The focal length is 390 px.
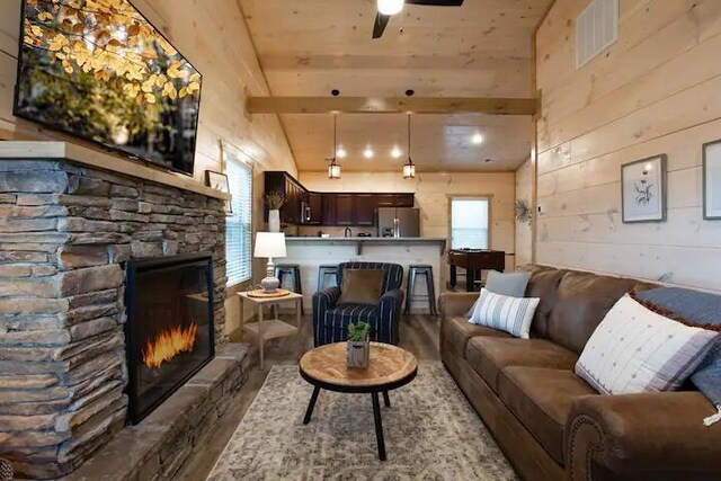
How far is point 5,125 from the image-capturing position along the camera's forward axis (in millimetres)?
1513

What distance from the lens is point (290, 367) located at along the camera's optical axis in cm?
343

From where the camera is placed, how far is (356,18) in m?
4.58

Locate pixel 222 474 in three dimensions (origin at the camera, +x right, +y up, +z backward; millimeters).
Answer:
(-683, -1160, -1941)

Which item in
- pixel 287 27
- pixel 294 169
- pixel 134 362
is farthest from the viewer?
pixel 294 169

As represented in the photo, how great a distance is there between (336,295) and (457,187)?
575cm

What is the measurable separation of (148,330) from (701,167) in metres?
3.11

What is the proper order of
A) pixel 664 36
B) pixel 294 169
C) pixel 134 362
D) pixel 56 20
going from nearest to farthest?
pixel 56 20 → pixel 134 362 → pixel 664 36 → pixel 294 169

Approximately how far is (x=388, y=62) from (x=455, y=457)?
478cm

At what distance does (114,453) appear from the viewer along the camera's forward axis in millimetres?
1613

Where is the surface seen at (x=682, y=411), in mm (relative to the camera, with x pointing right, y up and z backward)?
(1012, -539, -1233)

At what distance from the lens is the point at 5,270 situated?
147cm

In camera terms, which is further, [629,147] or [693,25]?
[629,147]

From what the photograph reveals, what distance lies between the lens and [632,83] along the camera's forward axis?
271cm

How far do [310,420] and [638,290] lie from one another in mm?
2060

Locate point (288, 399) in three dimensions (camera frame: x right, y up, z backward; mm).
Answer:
(-510, -1132, -2795)

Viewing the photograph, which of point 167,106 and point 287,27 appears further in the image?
point 287,27

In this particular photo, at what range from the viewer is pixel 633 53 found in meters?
2.70

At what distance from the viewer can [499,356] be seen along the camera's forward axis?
2.29 m

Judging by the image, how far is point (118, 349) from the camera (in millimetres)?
1832

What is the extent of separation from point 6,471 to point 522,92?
20.7 ft

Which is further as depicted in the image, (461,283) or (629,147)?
(461,283)

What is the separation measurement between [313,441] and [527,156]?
24.3 feet
